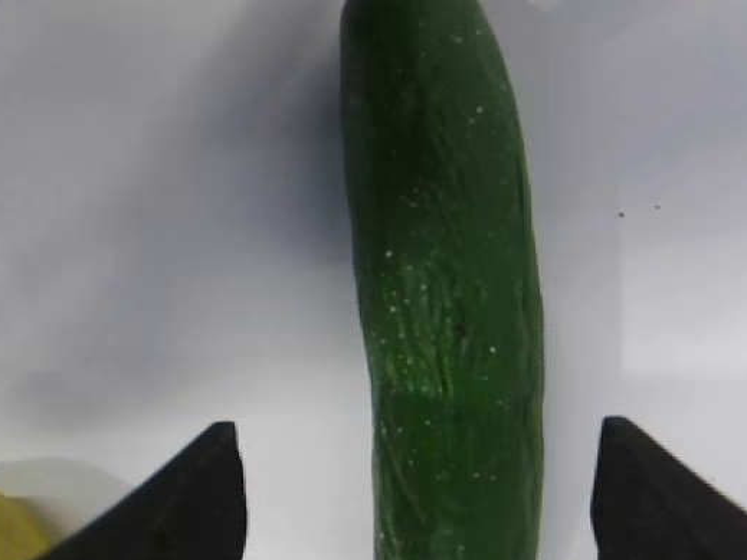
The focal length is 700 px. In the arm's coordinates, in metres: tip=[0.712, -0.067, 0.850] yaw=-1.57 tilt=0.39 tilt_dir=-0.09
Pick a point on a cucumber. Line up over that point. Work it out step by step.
Cucumber: pixel (446, 331)
Spot straight below the gripper: (406, 428)
Gap right in the picture: about 0.009 m
Gap up in the picture: about 0.021 m
Picture right, in the arm's axes = (cos(yaw), sin(yaw)) = (cos(-1.57), sin(-1.57)) = (0.001, -1.000)
Picture up, in the arm's axes = (-sin(yaw), cos(yaw)) = (1.000, 0.001)
Move = gap right * picture right + gap up * picture up = 0.009 * (0.001, -1.000) + 0.021 * (1.000, 0.001) = (0.021, -0.009) m
New position = tip + move = (0.712, -0.067) + (0.021, -0.009) = (0.733, -0.076) m
Length of the move = sqrt(0.021^2 + (-0.009)^2) = 0.023 m
Lined up before the move (within 0.02 m)? 0.023 >= 0.02, so no
